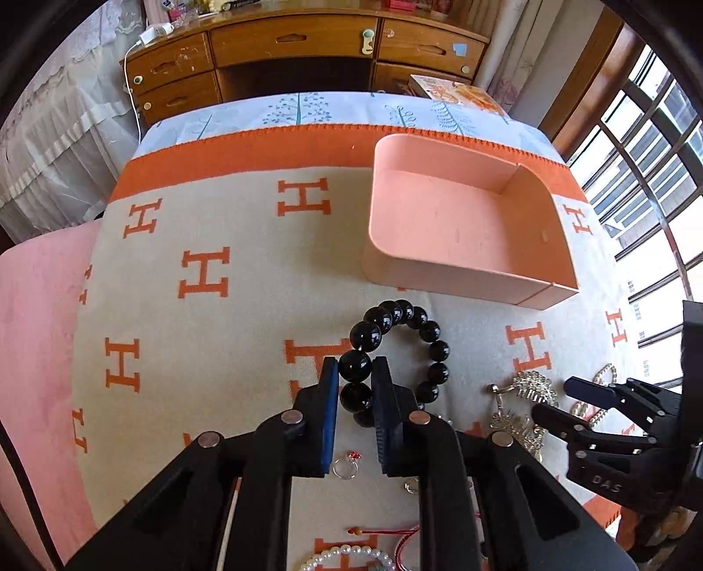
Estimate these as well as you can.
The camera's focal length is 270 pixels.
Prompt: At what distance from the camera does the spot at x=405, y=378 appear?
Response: 17.8 centimetres

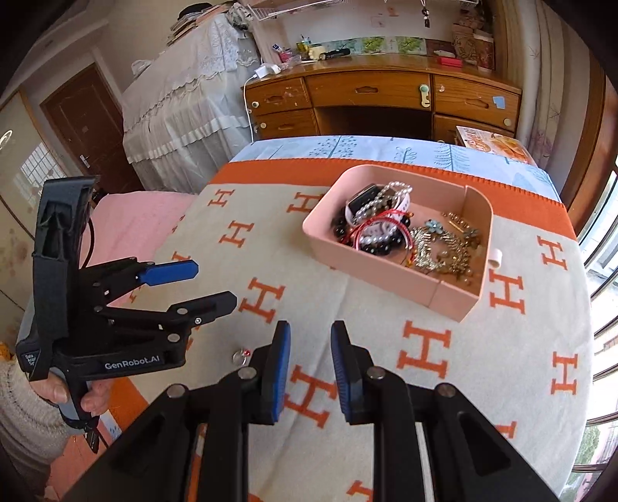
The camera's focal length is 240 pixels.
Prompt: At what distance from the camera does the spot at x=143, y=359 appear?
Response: 9.6 centimetres

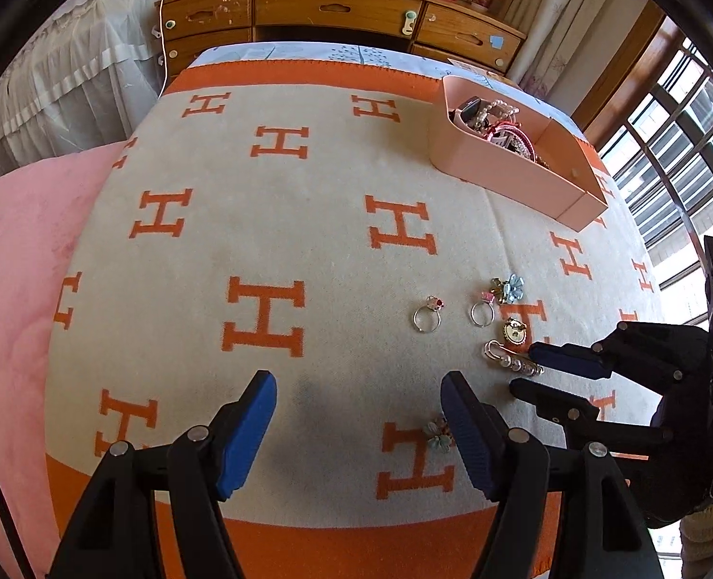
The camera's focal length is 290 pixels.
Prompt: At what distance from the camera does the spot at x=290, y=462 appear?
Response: 12.9 centimetres

